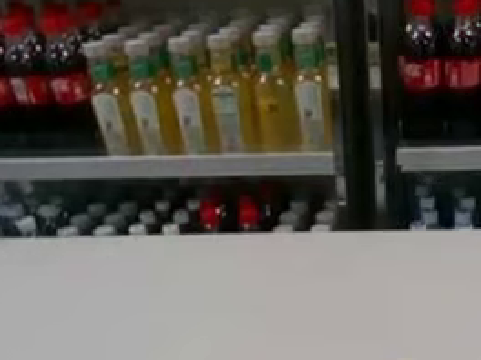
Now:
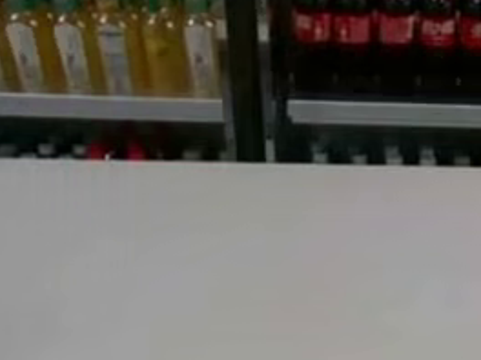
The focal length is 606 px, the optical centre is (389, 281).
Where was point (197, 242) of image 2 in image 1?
[340, 329]
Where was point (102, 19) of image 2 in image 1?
[217, 81]
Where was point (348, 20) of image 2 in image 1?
[459, 65]
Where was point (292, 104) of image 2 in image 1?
[401, 153]
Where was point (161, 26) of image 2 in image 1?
[272, 83]
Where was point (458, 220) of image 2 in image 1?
out of view
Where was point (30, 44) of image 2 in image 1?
[151, 109]
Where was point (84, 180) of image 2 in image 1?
[217, 257]
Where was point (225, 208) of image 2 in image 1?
[362, 286]
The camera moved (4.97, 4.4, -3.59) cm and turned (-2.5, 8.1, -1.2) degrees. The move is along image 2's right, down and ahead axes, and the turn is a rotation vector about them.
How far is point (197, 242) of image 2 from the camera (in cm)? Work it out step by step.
Match in image 1: (340, 329)
Lens distortion: small
Without the rotation = (340, 329) rotated by (2.5, -8.1, 1.2) degrees = (252, 301)
Disparity in y = 301 - 242 = 59 px
Pixels from centre = 301 - 281 = 20 px
Depth = (focal length · move down - pixels from centre · move ahead) / disparity = (606 · 4.4 - 20 · (-3.59)) / 59 = (2666.4 - (-71.8)) / 59 = 2738.2 / 59 = 46.4 cm
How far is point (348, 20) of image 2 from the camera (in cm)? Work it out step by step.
Match in image 1: (459, 65)
Lens distortion: small
Without the rotation = (459, 65) rotated by (2.5, -8.1, 1.2) degrees = (378, 37)
Disparity in x = 378 - 348 = 30 px
Pixels from centre = 378 - 389 = -11 px
Depth = (focal length · move right - pixels from centre · move ahead) / disparity = (606 · 4.97 - (-11) · (-3.59)) / 30 = (3011.82 - 39.49) / 30 = 2972.33 / 30 = 99.1 cm
